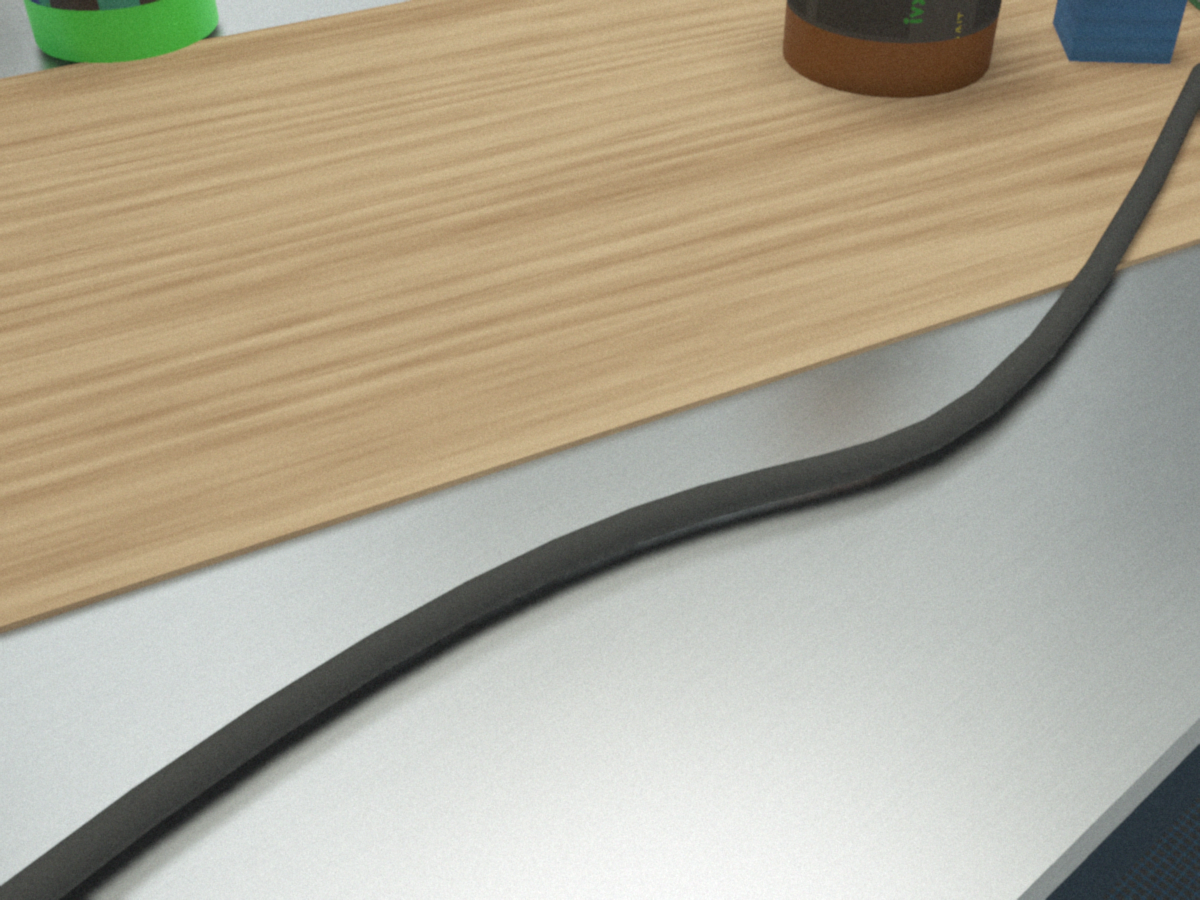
- please estimate depth for the surface at x=351, y=293
[cm] Digits only.
= 28.0
- The surface at x=1139, y=499 — depth (cm)? Digits only.
= 23.0
- The surface at x=627, y=795 and the surface at x=188, y=33: which one is nearer to the camera?
= surface at x=627, y=795
- Depth estimate for the surface at x=110, y=247, please. [cm] Digits only.
= 29.6
